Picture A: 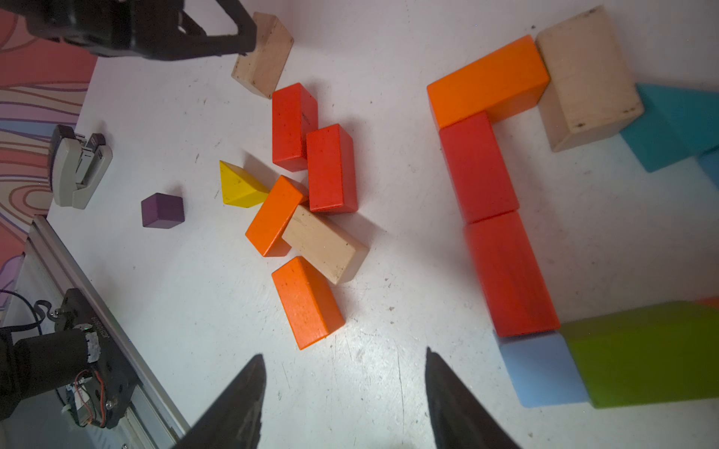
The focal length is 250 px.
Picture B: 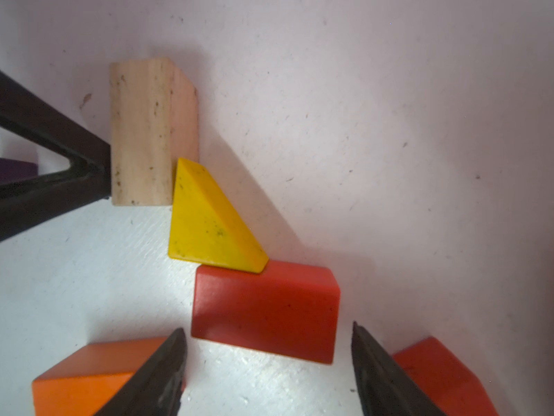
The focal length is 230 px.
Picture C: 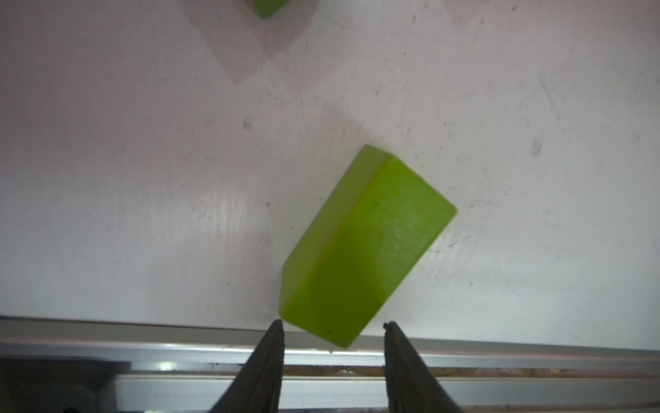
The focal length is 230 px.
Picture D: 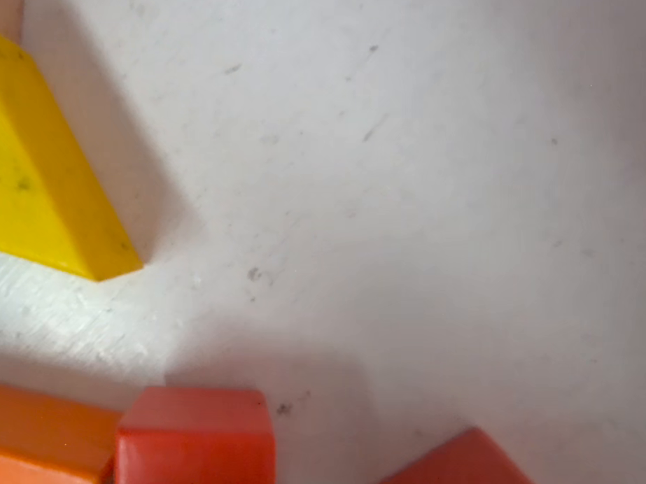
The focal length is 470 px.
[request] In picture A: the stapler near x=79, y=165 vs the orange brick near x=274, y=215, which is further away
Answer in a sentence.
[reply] That would be the stapler.
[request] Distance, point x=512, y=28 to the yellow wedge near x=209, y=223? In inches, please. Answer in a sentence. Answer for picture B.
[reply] That's roughly 6 inches.
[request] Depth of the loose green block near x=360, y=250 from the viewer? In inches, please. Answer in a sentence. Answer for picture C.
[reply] I'd estimate 3 inches.
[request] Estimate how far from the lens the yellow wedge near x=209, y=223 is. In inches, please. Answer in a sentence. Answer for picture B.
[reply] It's roughly 4 inches from the lens.
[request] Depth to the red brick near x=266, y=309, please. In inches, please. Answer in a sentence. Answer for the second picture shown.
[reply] Its depth is about 4 inches.
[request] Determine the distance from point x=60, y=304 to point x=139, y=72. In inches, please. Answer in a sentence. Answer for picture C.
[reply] I'd say 4 inches.
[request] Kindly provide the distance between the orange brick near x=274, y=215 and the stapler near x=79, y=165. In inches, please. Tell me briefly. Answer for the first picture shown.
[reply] Around 14 inches, point to point.
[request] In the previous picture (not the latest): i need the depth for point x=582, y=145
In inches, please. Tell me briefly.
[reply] Roughly 4 inches from the viewpoint.
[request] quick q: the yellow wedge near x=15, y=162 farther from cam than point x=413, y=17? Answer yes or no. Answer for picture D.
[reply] No
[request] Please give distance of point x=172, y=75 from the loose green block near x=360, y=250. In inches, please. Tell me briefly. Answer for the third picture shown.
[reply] Roughly 3 inches in a straight line.
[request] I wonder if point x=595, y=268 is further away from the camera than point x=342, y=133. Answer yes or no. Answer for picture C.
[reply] Yes
